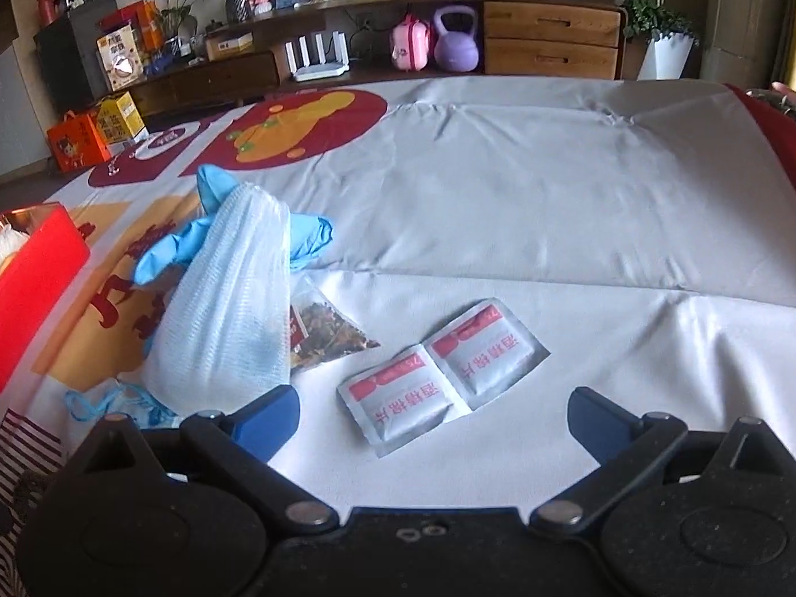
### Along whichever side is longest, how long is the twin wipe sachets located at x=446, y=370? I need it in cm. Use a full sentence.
The object referred to as the twin wipe sachets located at x=446, y=370 is roughly 10cm long.

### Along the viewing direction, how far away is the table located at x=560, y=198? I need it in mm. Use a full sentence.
Along the camera's viewing axis, the table located at x=560, y=198 is 319mm out.

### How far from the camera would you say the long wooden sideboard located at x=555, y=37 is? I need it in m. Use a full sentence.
The estimated depth of the long wooden sideboard located at x=555, y=37 from the camera is 1.33m.

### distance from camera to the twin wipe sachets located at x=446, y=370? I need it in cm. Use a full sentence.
The twin wipe sachets located at x=446, y=370 has a depth from the camera of 21cm.

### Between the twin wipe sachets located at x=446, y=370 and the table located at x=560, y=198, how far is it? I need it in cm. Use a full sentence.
The table located at x=560, y=198 and the twin wipe sachets located at x=446, y=370 sit about 18cm from each other.

